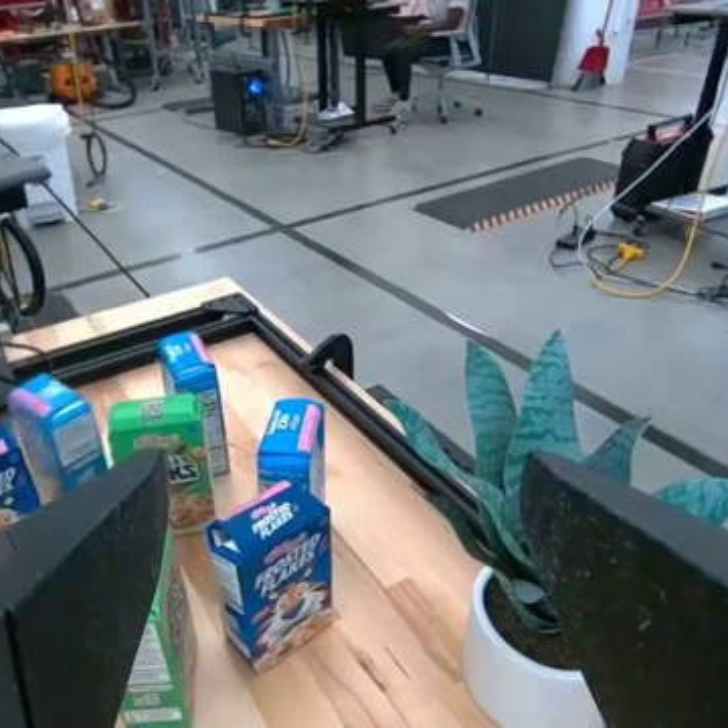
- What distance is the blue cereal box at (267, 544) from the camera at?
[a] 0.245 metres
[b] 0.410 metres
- b
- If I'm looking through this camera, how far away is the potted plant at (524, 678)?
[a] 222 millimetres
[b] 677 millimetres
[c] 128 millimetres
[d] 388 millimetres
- d
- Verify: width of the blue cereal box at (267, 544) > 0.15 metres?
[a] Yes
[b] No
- b
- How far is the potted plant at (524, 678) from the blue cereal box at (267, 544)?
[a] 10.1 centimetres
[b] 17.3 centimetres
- b
